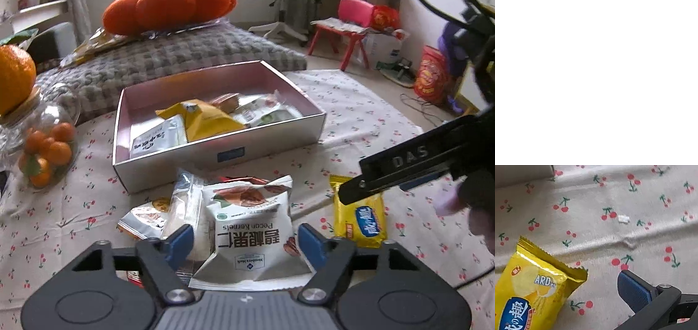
Find the distance between the spot at x=555, y=218 and the camera. Answer: 19.9 cm
Find the distance between the spot at x=654, y=291 and the camera. Answer: 10.5 cm
Find the distance between the spot at x=678, y=264 and the camera. Answer: 18.2 cm
Find the distance between the spot at x=652, y=231 and the camera. Answer: 19.1 cm
Find the distance between the spot at x=495, y=236 and the camera. Answer: 19.5 cm
Find the distance between the spot at x=502, y=202 and the camera. Answer: 20.6 cm
Any idea how far the spot at x=555, y=218 is from the spot at x=678, y=264? Answer: 11.3 cm
